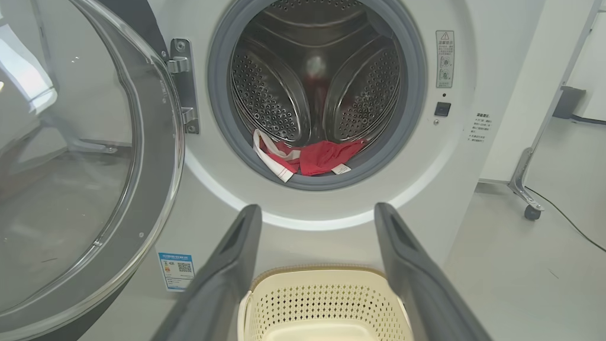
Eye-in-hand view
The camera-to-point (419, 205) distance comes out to 46.4 cm.
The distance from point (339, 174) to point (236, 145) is 16.2 cm.
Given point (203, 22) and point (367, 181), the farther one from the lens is point (367, 181).
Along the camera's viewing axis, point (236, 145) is 44.5 cm out.
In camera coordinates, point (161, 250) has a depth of 49.5 cm.
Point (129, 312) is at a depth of 48.4 cm.
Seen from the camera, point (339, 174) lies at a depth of 42.8 cm.
